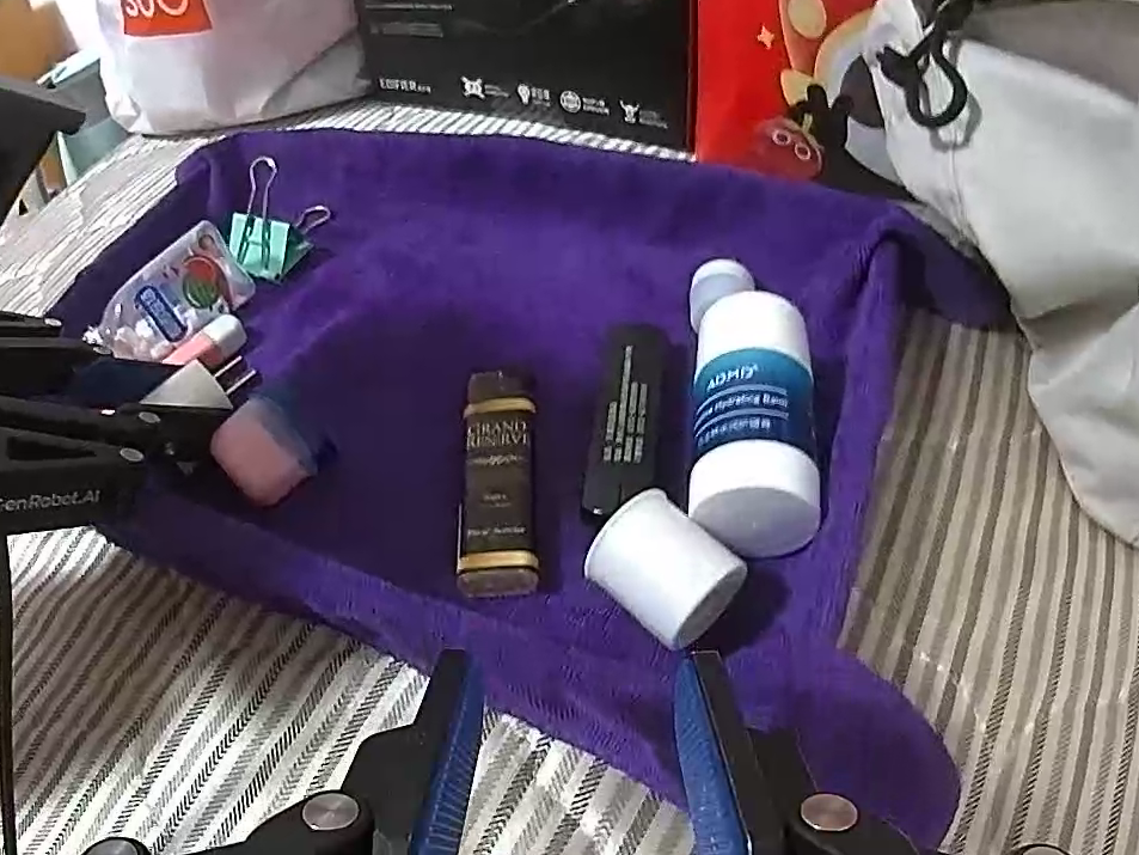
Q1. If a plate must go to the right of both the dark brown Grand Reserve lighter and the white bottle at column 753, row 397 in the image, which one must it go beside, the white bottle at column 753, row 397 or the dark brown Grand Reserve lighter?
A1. the white bottle

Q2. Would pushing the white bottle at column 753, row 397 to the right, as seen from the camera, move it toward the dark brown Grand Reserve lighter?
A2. no

